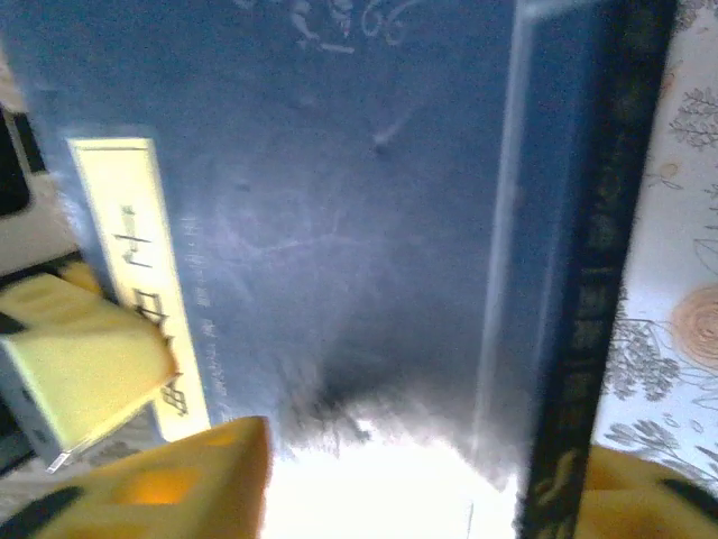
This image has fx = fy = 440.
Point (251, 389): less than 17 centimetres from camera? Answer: Yes
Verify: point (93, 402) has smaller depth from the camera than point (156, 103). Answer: No
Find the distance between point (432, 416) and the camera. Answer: About 6.7 centimetres
